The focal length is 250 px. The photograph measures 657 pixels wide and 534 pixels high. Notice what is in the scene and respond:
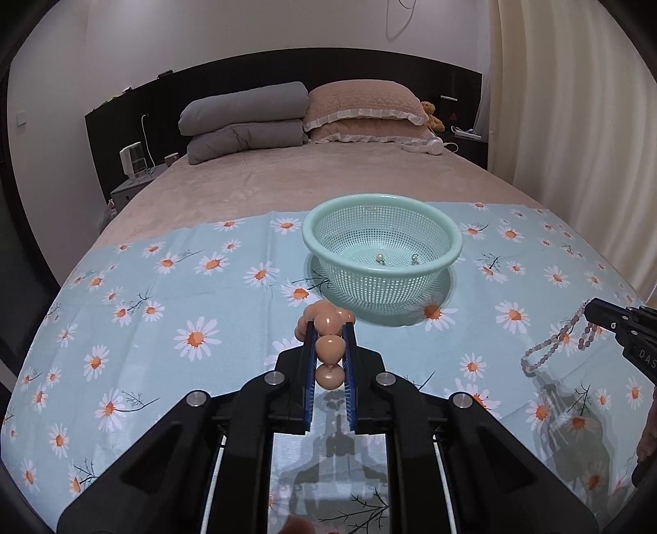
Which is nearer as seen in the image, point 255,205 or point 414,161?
point 255,205

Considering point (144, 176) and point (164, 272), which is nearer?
point (164, 272)

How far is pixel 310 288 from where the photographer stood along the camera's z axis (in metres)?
0.33

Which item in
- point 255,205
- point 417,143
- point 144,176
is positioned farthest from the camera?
point 144,176

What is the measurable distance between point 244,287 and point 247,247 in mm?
102

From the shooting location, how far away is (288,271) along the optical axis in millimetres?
363

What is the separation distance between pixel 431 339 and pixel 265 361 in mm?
189

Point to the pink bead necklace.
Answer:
(552, 349)

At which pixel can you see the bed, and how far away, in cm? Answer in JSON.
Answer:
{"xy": [329, 181], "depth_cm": 67.7}

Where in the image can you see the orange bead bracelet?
(327, 325)

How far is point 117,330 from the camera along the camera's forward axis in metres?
0.28

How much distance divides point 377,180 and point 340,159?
27.3 centimetres

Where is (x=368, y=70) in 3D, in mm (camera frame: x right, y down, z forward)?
(259, -1253, 1238)

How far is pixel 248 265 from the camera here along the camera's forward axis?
15.02 inches

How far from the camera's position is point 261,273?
364mm

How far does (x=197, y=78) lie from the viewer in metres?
1.10

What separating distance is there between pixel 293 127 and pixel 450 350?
46.14 inches

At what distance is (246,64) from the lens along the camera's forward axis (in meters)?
1.11

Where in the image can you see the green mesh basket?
(382, 206)

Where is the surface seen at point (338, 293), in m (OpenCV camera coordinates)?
(0.014, 0.035, 0.326)

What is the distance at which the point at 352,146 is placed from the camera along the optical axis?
108.1 cm
